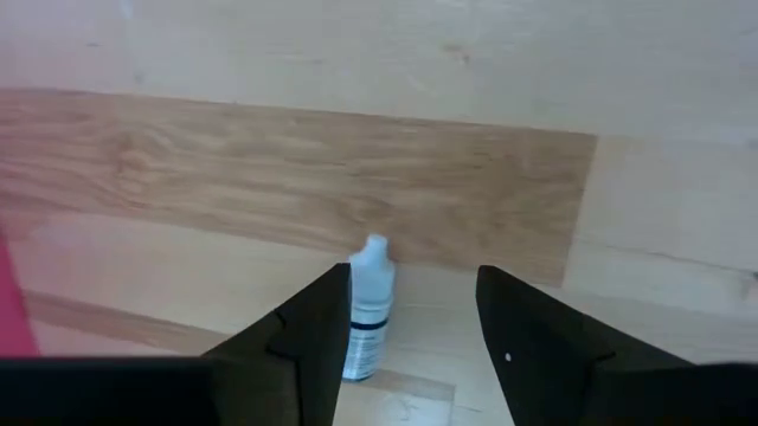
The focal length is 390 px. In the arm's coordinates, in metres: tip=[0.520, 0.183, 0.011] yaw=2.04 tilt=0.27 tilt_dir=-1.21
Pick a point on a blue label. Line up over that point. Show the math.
Blue label: at (368, 310)
Spot straight below the gripper: (426, 257)
Offset right in the image ≈ -0.015 m
Offset up in the image ≈ -0.014 m
Image right, in the arm's axes = (cos(yaw), sin(yaw)) = (cos(2.04), sin(2.04)) = (-0.452, 0.892)
Image up, in the arm's axes = (-sin(yaw), cos(yaw)) = (-0.892, -0.452)
Move = offset right × image right + offset up × image up = -0.015 × (-0.452, 0.892) + (-0.014) × (-0.892, -0.452) = (0.019, -0.007) m
Target = tip + move = (0.520, 0.183) + (0.019, -0.007) = (0.539, 0.176) m
Distance to move = √(0.019² + (-0.007)²) = 0.02025 m
Lined up to begin with (within 0.02 m)? 0.02025 ≥ 0.02, so no
